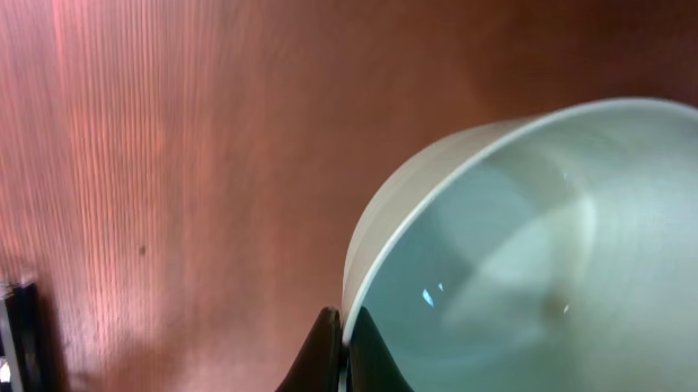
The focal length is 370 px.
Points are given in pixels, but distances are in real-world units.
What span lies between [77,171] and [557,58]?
28.8cm

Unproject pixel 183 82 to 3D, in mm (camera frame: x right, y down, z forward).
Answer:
(-93, -63, 204)

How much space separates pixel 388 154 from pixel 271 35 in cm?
9.4

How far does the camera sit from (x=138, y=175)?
0.702ft

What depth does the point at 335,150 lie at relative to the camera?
8.53 inches

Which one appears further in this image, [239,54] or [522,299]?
[239,54]

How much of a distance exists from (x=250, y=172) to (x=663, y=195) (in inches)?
7.53

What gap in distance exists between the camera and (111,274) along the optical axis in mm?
227

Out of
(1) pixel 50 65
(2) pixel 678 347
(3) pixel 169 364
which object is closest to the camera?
(2) pixel 678 347

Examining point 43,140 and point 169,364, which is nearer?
point 43,140

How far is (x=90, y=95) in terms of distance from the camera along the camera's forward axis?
0.664 ft

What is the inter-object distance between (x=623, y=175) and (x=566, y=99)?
0.107m

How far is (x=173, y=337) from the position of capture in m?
0.239

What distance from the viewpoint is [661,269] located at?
134mm

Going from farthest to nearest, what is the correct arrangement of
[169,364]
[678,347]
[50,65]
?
[169,364]
[50,65]
[678,347]

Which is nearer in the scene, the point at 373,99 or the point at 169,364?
the point at 373,99

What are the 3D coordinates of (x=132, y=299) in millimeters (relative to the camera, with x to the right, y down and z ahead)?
(-138, 66, 232)

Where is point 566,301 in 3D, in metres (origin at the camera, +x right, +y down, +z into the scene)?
(0.092, 0.044, 0.153)

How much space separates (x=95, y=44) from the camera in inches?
7.74

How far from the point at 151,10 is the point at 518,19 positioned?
0.662 feet

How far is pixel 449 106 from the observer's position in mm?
215

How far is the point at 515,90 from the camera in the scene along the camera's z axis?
0.215 metres
